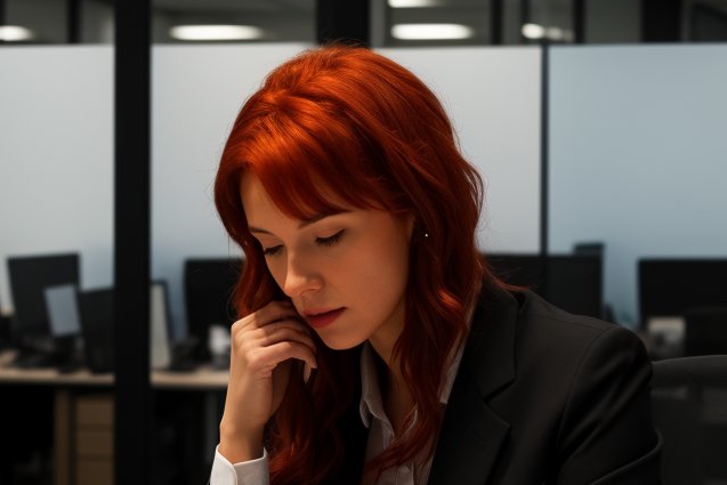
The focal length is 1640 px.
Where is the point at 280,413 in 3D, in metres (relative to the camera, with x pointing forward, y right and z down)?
(1.78, -0.09, 0.18)

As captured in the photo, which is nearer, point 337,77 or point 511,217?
point 337,77

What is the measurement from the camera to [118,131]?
153 inches

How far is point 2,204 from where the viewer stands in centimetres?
472

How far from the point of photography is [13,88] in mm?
4628

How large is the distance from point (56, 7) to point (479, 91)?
1393mm

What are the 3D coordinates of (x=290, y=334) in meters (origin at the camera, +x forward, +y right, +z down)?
(1.76, -0.08, 0.10)

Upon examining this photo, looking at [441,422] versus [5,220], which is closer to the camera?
[441,422]

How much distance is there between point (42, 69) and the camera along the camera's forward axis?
4.63 metres

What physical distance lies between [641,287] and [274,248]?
9.55 ft

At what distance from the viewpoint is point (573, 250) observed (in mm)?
4391

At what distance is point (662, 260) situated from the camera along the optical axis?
4.45 metres

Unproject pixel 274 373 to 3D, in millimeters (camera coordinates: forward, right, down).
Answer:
(1767, -96, 141)

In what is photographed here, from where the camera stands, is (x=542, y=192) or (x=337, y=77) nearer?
(x=337, y=77)

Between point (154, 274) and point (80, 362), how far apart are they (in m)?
0.94

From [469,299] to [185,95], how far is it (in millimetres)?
2635

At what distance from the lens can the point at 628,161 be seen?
14.4ft

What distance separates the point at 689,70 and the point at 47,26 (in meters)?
1.95

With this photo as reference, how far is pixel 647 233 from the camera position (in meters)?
4.40

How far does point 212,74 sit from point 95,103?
1.58 feet

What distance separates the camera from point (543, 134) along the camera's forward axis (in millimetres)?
4368
